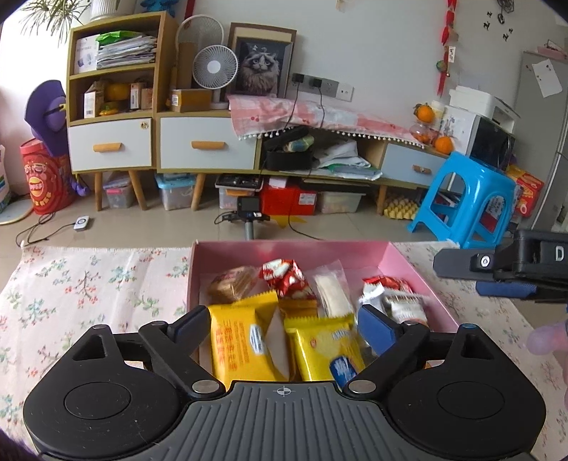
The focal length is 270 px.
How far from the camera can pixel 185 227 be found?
0.969 metres

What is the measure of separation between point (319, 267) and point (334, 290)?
2.15 inches

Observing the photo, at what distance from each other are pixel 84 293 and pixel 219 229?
74.9cm

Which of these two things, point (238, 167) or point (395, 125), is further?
point (395, 125)

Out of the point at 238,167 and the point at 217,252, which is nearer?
the point at 217,252

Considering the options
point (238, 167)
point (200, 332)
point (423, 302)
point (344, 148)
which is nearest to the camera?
point (200, 332)

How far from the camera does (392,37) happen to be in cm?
103.0

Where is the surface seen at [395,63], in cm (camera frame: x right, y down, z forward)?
(57.7, -88.4, 111.1)

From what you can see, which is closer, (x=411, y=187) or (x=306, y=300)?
(x=306, y=300)

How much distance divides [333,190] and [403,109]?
65.7cm

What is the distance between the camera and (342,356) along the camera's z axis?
19.1cm

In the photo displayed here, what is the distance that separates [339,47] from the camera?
104.1 centimetres

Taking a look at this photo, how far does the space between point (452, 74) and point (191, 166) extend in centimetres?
152.0

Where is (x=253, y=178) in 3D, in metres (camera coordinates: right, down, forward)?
(-0.123, -0.212, 1.061)

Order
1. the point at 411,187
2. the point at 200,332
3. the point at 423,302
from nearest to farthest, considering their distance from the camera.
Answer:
1. the point at 200,332
2. the point at 423,302
3. the point at 411,187

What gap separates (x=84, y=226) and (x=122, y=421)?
109.8 centimetres

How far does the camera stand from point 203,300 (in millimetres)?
260

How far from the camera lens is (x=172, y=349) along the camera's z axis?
74mm

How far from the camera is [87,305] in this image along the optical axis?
8.98 inches

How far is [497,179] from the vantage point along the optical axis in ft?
2.639

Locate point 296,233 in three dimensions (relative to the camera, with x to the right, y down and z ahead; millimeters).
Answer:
(49, 12, 1040)

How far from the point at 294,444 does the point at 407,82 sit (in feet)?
5.113

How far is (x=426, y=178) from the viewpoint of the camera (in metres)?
1.190
